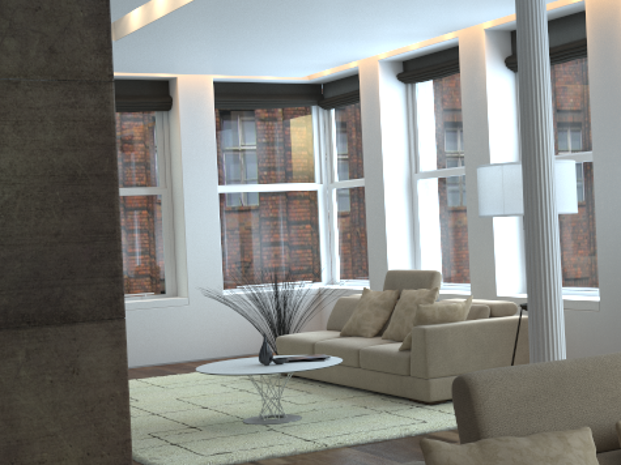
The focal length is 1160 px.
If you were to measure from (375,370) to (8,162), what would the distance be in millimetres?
4738

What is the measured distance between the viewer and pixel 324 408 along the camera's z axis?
27.9 feet

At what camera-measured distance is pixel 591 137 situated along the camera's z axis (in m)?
9.35

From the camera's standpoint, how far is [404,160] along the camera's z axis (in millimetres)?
11758

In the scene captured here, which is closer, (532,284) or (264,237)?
(532,284)

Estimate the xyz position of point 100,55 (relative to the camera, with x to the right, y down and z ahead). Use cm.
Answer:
(-88, -75, 496)

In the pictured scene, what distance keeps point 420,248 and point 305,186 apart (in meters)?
2.12

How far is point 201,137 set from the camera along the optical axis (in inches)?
489

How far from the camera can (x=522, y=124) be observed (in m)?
5.69

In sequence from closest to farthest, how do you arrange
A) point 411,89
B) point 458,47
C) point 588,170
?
point 588,170, point 458,47, point 411,89

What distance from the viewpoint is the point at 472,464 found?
2778 millimetres

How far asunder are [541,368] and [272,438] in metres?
4.49

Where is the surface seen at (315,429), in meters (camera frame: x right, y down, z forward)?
(0.04, 1.30, 7.67)

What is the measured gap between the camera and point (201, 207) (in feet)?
40.7

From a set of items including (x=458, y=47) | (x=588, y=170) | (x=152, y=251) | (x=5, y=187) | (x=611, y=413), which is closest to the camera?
(x=611, y=413)

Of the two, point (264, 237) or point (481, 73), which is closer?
point (481, 73)

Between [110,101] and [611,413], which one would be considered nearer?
[611,413]

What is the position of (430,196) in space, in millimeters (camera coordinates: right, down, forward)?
(1198, -358, 11487)

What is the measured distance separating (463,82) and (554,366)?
741 centimetres

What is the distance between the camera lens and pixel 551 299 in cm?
563

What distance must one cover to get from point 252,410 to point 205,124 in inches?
182

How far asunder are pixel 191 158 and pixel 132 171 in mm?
647

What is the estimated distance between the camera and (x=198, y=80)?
1242cm
